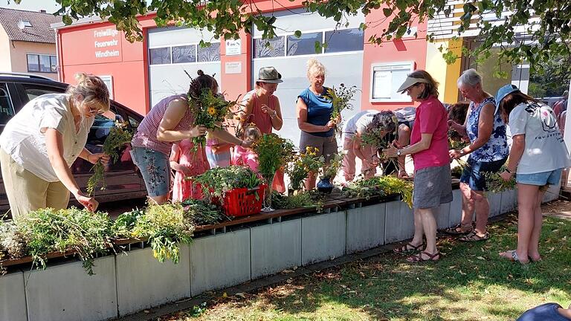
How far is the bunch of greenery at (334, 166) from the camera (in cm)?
427.3
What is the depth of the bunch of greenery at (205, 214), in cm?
332.4
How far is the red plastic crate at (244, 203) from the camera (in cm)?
342.0
